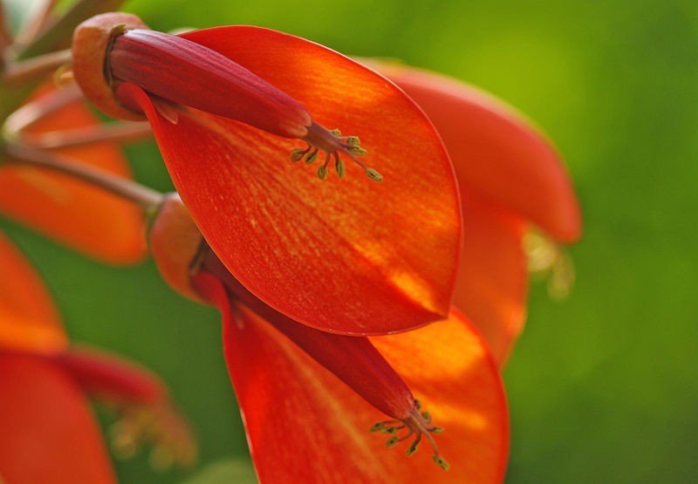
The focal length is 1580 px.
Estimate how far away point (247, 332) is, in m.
0.16
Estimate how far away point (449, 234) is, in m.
0.15
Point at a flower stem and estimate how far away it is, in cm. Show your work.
Location: (85, 174)
Endpoints: (4, 148), (161, 201)
Size in pixels = sqrt((161 - 4)**2 + (201 - 148)**2) = 166 px
Actual size ~ 1.9 cm
Depth = focal length * actual size / size in pixels = 1580 * 1.9 / 166 = 18.1 cm
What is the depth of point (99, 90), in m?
0.16
